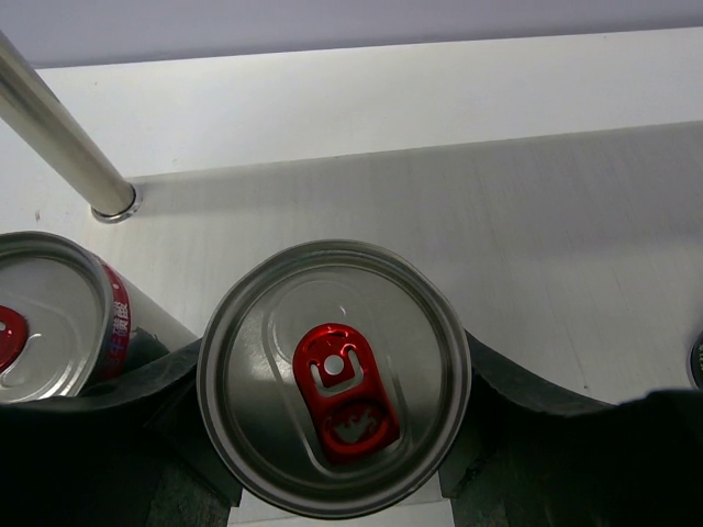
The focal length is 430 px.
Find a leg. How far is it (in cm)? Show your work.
Location: (66, 138)
Endpoints: (34, 149), (72, 117)
Apparent size = √((72 − 34)² + (149 − 117)²) = 50 px
Physical size ≈ 2.5 cm
Distance from the camera = focal length × physical size ÷ apparent size = 430 × 2.5 ÷ 50 = 21.5 cm
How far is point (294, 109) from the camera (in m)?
0.380
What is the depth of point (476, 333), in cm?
21.9
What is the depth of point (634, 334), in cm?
21.6
